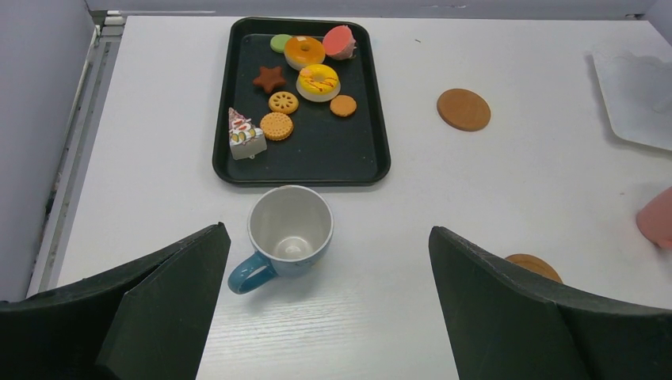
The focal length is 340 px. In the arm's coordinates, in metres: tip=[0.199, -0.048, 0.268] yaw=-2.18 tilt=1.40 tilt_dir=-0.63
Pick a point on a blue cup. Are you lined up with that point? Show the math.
Blue cup: at (290, 219)
Going straight down, the gripper lands at: (314, 326)
Offset right in the picture ≈ -0.033 m
Offset up in the picture ≈ 0.105 m
Picture right, in the arm's axes = (cos(yaw), sin(yaw)) = (cos(-2.18), sin(-2.18)) = (-0.572, -0.820)
Picture up, in the arm's axes = (-sin(yaw), cos(yaw)) = (0.820, -0.572)
Move = offset right × picture right + offset up × picture up = -0.033 × (-0.572, -0.820) + 0.105 × (0.820, -0.572) = (0.105, -0.033) m
New position = tip + move = (0.199, -0.048) + (0.105, -0.033) = (0.304, -0.081) m
Distance to move = √(0.105² + (-0.033)²) = 0.110 m
Lined up (within 0.02 m)? 0.110 ≥ 0.02, so no
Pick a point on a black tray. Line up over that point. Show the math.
Black tray: at (332, 153)
Going straight down, the gripper lands at: (314, 326)
Offset right in the picture ≈ 0.016 m
Offset up in the picture ≈ 0.236 m
Picture right, in the arm's axes = (cos(yaw), sin(yaw)) = (cos(-2.18), sin(-2.18)) = (-0.572, -0.820)
Picture up, in the arm's axes = (-sin(yaw), cos(yaw)) = (0.820, -0.572)
Move = offset right × picture right + offset up × picture up = 0.016 × (-0.572, -0.820) + 0.236 × (0.820, -0.572) = (0.184, -0.148) m
New position = tip + move = (0.199, -0.048) + (0.184, -0.148) = (0.383, -0.196) m
Distance to move = √(0.184² + (-0.148)²) = 0.236 m
Lined up before moving (within 0.02 m)? 0.236 ≥ 0.02, so no
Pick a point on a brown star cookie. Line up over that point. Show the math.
Brown star cookie: at (269, 79)
Going straight down, the gripper lands at: (314, 326)
Offset right in the picture ≈ -0.086 m
Offset up in the picture ≈ 0.362 m
Picture right, in the arm's axes = (cos(yaw), sin(yaw)) = (cos(-2.18), sin(-2.18)) = (-0.572, -0.820)
Picture up, in the arm's axes = (-sin(yaw), cos(yaw)) = (0.820, -0.572)
Move = offset right × picture right + offset up × picture up = -0.086 × (-0.572, -0.820) + 0.362 × (0.820, -0.572) = (0.346, -0.137) m
New position = tip + move = (0.199, -0.048) + (0.346, -0.137) = (0.545, -0.185) m
Distance to move = √(0.346² + (-0.137)²) = 0.372 m
Lined up before moving (within 0.02 m)? 0.372 ≥ 0.02, so no
